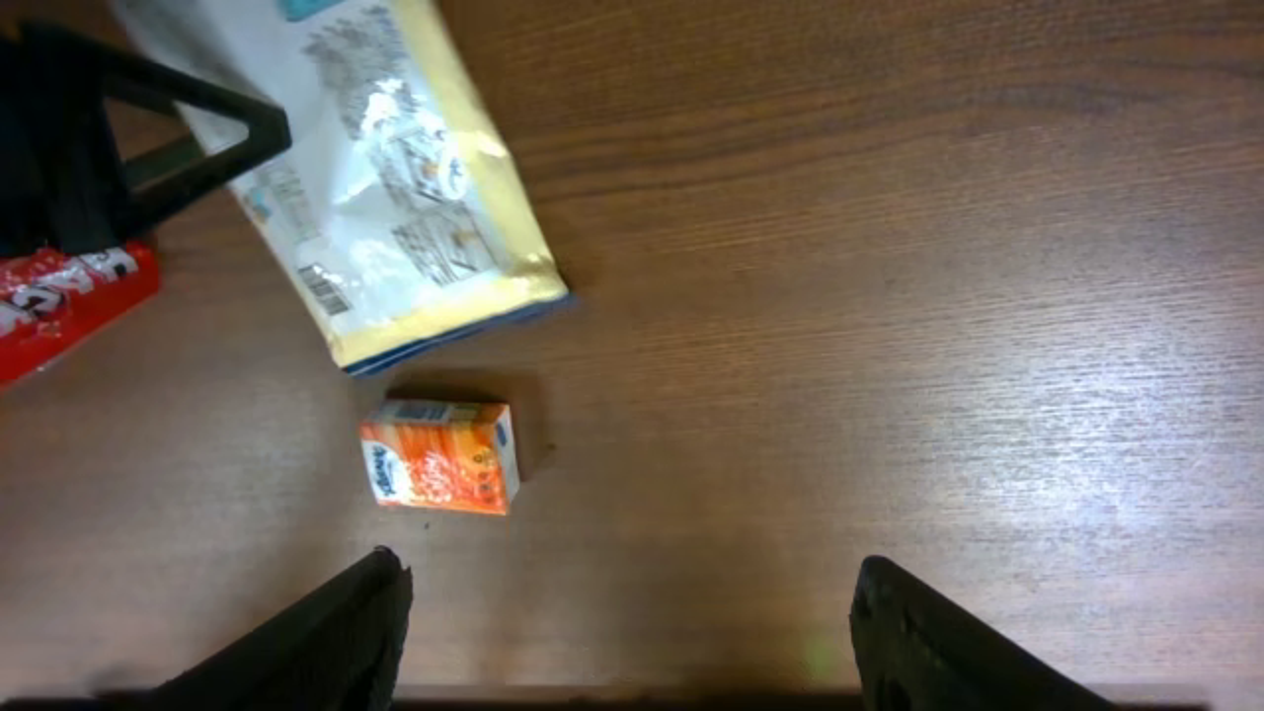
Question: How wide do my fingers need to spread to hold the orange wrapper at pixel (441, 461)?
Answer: 54 millimeters

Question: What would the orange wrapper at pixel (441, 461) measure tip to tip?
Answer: 76 millimeters

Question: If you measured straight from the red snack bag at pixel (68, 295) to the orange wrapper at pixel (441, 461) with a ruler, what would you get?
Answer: 183 millimeters

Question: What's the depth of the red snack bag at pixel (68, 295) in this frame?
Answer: 288 millimeters

